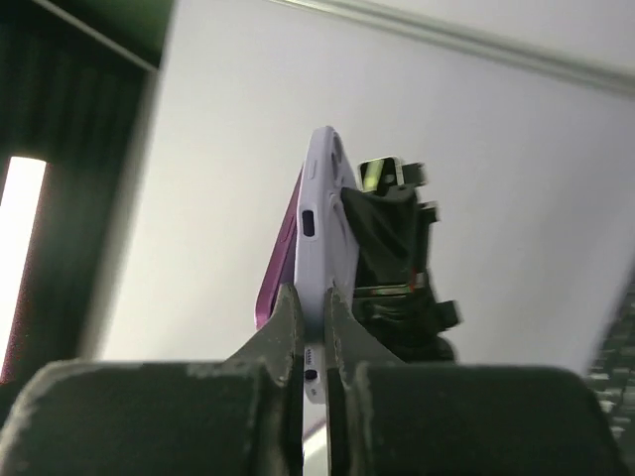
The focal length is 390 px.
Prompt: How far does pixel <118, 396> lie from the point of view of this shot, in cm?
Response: 3.2

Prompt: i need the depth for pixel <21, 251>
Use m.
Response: 1.765

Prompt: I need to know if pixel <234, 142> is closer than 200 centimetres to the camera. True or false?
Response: true

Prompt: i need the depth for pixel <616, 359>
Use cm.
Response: 59.1

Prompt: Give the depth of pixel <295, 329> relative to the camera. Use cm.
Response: 9.8

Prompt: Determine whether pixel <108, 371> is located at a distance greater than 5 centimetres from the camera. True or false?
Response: false

